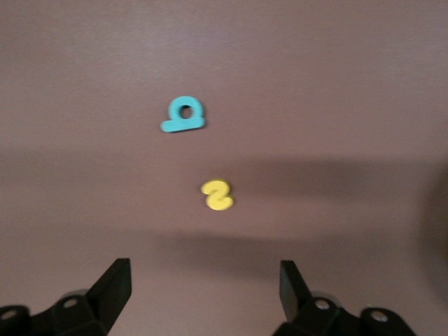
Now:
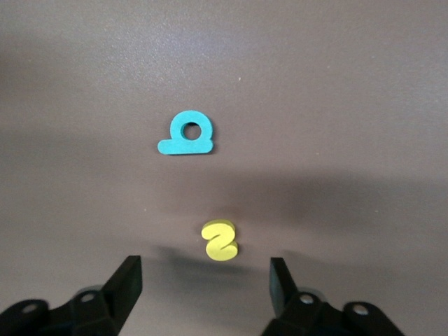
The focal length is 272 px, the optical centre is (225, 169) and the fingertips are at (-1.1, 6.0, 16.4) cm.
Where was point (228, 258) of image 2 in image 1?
[226, 207]
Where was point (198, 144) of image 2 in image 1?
[192, 121]
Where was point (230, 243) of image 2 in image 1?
[226, 195]
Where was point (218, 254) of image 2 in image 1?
[217, 204]
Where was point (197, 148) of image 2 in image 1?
[191, 124]
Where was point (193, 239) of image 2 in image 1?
[194, 195]
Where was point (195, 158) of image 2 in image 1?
[191, 132]
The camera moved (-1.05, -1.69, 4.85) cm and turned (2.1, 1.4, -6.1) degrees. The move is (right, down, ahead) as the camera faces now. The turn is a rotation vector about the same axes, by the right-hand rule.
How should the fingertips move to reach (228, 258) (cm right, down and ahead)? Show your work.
In image 1: (226, 207)
Lens distortion: small
Without the rotation = (226, 207) rotated by (-2.1, -1.4, 6.1) degrees = (215, 217)
Disparity in y = 217 - 258 = -41 px
Pixels from centre = 217 - 169 = 48 px
Depth = (focal length * move down - pixels from centre * move ahead) / disparity = (272 * (-1.69) - 48 * 4.85) / (-41) = (-459.68 - 232.8) / (-41) = -692.48 / (-41) = 16.9 cm
Right of the camera = (x - centre x) * depth / focal length = (228 - 225) * 16.9 / 272 = 0.2 cm
Down from the camera = (y - centre y) * depth / focal length = (258 - 169) * 16.9 / 272 = 5.5 cm
Offset = (right, down, depth) - fingertips = (0.2, 5.5, 16.9) - (-1.1, 6.0, 16.4) = (1.3, -0.5, 0.5) cm
Between the fingers? maybe
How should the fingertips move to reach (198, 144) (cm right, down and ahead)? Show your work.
In image 1: (192, 121)
Lens distortion: small
Without the rotation = (192, 121) rotated by (-2.1, -1.4, 6.1) degrees = (190, 128)
Disparity in y = 128 - 144 = -16 px
Pixels from centre = 128 - 169 = -41 px
Depth = (focal length * move down - pixels from centre * move ahead) / disparity = (272 * (-1.69) - (-41) * 4.85) / (-16) = (-459.68 - (-198.85)) / (-16) = -260.83 / (-16) = 16.3 cm
Right of the camera = (x - centre x) * depth / focal length = (198 - 225) * 16.3 / 272 = -1.6 cm
Down from the camera = (y - centre y) * depth / focal length = (144 - 169) * 16.3 / 272 = -1.5 cm
Offset = (right, down, depth) - fingertips = (-1.6, -1.5, 16.3) - (-1.1, 6.0, 16.4) = (-0.5, -7.5, -0.1) cm
Between the fingers? no
